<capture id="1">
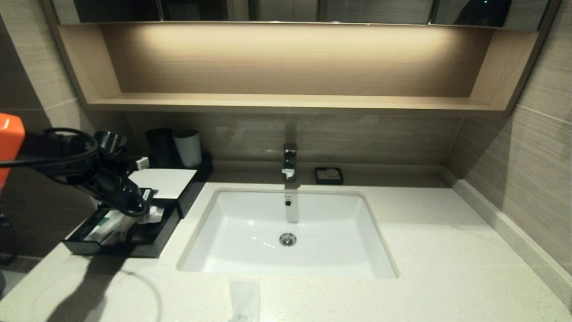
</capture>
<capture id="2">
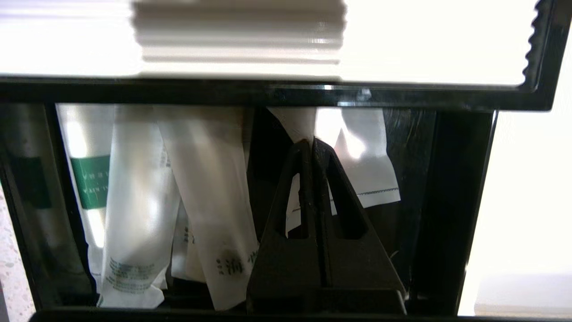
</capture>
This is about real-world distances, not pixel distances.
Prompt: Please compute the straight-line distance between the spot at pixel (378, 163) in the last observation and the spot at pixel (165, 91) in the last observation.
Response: ~4.2 inches

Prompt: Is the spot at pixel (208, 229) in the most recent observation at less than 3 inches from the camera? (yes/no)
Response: no

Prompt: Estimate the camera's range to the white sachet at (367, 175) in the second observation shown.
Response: ~6.0 inches

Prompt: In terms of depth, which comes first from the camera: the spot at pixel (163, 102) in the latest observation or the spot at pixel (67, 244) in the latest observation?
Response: the spot at pixel (163, 102) in the latest observation

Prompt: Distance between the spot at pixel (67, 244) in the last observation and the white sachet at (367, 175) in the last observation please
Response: ~6.5 inches

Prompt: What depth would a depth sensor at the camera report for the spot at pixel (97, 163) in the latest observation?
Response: ~5.7 inches

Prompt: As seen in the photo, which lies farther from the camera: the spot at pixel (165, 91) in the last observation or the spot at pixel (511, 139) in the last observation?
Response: the spot at pixel (511, 139) in the last observation

